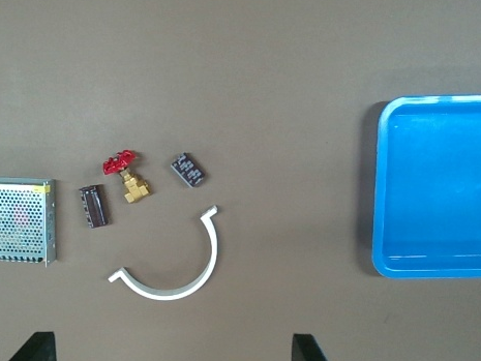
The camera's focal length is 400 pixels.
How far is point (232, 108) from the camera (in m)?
0.59
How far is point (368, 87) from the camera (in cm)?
57.9
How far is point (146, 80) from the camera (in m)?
0.59
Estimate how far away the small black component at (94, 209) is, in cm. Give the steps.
Real size ≈ 6.2 cm
Opposite edges: (90, 186), (98, 227)
Size in pixels = √((98 - 90)² + (227 - 186)²) = 42 px
Depth = focal length · real size / size in pixels = 400 · 6.2 / 42 = 59.0 cm
